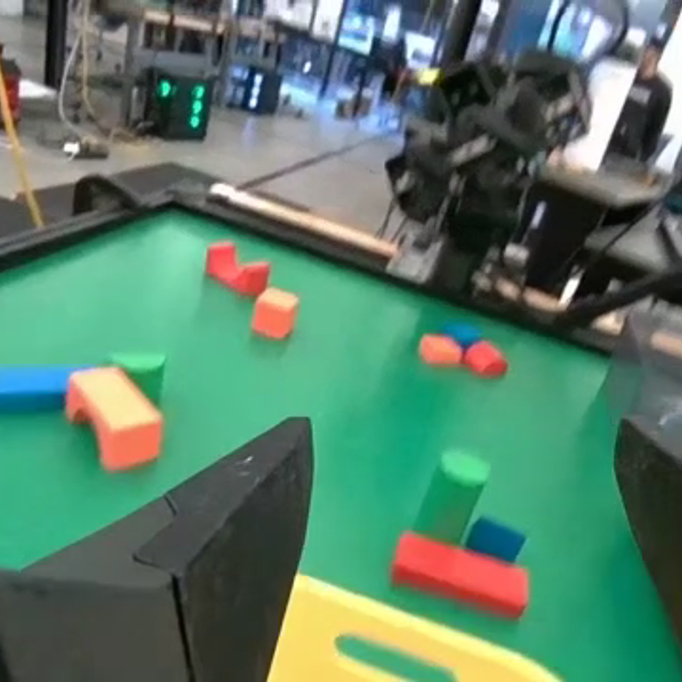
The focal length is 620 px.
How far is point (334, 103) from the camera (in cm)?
548.0
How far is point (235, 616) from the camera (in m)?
0.071
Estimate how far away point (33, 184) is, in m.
3.134
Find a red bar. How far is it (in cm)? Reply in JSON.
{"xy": [465, 576], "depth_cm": 34.1}
